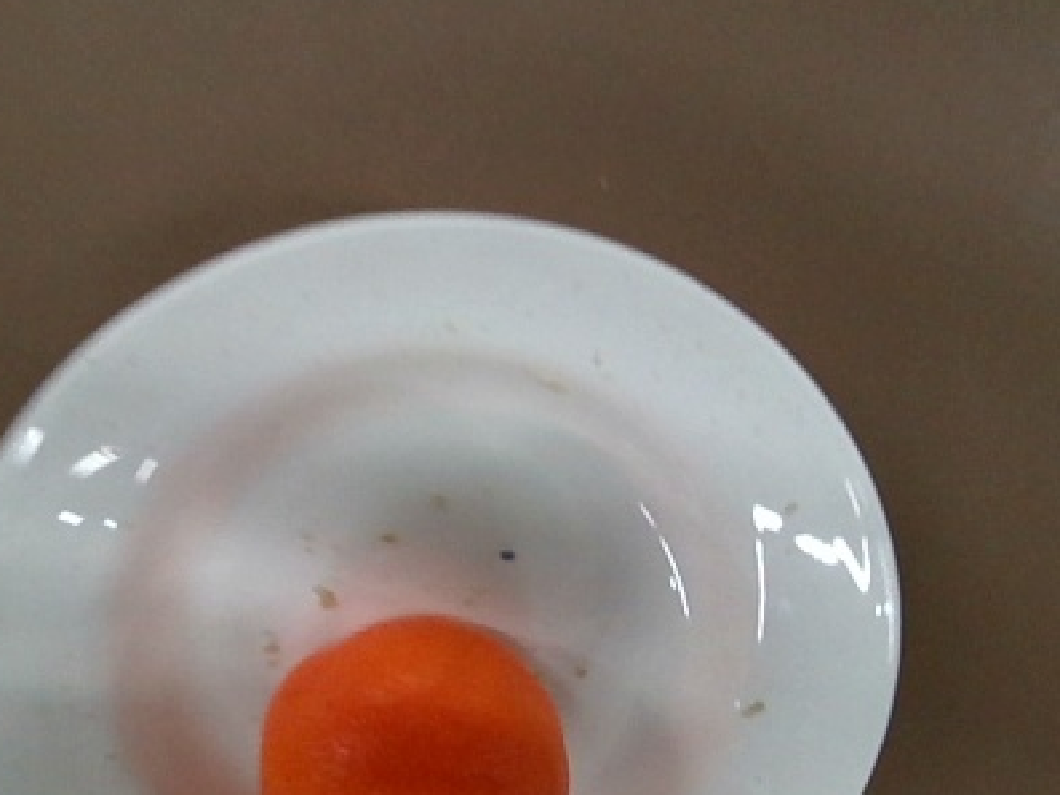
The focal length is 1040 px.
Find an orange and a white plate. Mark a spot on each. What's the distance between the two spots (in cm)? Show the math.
Orange: pixel (415, 748), depth ≈ 22.0 cm
White plate: pixel (497, 422), depth ≈ 25.2 cm
Offset across the image ≈ 7.2 cm
Depth offset = 25.2 - 22.0 = 3.2 cm
Total distance = sqrt(offset across the image^2 + depth offset^2) = sqrt(7.2^2 + 3.2^2) = 7.9 cm
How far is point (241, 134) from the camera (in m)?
0.23
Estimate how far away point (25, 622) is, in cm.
24.2
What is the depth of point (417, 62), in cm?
23.0
